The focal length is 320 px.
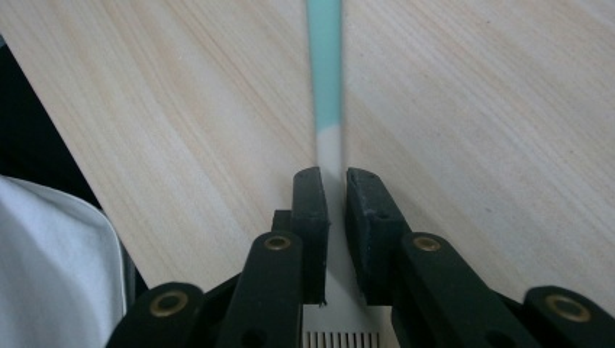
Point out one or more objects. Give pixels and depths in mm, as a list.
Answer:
- white sleeve (50, 267): 188 mm
- handle (324, 65): 124 mm

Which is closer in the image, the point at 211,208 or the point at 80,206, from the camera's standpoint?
the point at 211,208

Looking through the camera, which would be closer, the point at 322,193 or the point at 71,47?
the point at 322,193

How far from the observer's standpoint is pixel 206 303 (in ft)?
0.186

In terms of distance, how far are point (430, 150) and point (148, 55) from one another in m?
0.125

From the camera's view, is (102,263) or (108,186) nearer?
(108,186)

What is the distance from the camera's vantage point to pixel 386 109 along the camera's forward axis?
0.118 m

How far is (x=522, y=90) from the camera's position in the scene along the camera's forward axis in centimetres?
11.1

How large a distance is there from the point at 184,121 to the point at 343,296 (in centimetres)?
9.3

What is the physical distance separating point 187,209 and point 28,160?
0.611 ft

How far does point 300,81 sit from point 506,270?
0.324 ft

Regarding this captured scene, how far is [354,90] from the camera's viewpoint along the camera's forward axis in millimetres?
121

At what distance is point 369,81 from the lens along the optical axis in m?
0.121

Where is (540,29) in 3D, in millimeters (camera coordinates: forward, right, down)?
(114, 85, -52)

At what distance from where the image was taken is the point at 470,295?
0.053 m

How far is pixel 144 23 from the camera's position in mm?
142

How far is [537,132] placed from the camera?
0.108 meters

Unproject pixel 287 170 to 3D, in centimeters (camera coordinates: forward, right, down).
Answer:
(12.0, -0.7, -0.1)
